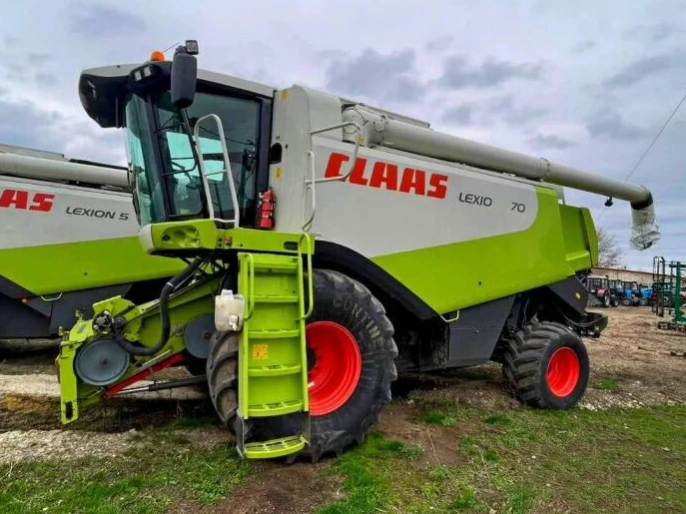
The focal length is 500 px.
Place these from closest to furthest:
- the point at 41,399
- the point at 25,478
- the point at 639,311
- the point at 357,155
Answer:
1. the point at 25,478
2. the point at 357,155
3. the point at 41,399
4. the point at 639,311

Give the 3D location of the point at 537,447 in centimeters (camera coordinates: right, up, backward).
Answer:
(170, -166, -424)

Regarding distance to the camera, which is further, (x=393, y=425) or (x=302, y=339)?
(x=393, y=425)

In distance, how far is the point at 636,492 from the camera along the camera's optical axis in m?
3.46

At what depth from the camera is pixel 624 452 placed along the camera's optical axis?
13.8 feet

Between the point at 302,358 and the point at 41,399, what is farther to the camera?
the point at 41,399

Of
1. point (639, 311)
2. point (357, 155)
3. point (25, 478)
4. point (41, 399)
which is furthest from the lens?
point (639, 311)

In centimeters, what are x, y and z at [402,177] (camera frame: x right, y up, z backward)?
(57, 76, -476)

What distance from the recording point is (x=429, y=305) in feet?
16.0

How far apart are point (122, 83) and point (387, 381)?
3.35 metres

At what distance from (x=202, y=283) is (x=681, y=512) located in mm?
3926

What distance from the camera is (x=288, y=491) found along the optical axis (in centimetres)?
323

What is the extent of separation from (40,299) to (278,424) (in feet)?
18.7

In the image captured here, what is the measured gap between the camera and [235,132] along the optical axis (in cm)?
434

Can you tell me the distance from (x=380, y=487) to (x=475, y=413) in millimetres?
2138

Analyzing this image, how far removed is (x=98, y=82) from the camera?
14.3 ft

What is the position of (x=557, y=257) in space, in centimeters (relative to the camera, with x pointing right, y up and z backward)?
(266, -1, -608)

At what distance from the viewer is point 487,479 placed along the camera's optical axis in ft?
11.7

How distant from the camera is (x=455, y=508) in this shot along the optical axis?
10.2 ft

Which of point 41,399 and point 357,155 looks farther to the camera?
point 41,399

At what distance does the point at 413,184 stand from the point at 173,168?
2.17m

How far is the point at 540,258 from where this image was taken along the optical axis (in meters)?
5.89

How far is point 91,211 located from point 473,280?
6016mm
